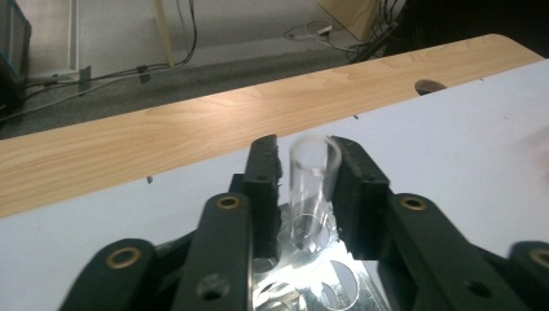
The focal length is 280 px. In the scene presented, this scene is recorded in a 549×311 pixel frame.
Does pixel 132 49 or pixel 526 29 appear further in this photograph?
pixel 132 49

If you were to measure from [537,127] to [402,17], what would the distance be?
1193 mm

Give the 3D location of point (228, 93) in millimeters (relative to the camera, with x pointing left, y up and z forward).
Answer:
(52, 70, 322)

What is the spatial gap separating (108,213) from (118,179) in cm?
4.9

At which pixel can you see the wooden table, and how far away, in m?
(194, 130), 0.282 m

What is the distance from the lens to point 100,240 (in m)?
0.186

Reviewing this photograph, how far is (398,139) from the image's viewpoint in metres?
0.272

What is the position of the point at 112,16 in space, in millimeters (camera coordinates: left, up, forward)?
(1011, 867, 1736)

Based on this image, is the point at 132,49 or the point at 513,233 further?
the point at 132,49

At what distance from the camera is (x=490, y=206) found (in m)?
0.232

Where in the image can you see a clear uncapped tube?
[313, 188]

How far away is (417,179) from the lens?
0.797 feet

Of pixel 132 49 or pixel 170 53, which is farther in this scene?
pixel 132 49

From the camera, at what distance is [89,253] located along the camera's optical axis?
180 mm

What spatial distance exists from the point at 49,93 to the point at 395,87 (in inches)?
58.15

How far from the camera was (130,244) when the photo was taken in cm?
6.0

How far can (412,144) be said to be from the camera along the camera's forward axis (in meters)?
0.269

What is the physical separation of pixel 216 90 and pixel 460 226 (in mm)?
1273

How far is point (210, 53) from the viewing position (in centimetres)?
154.9
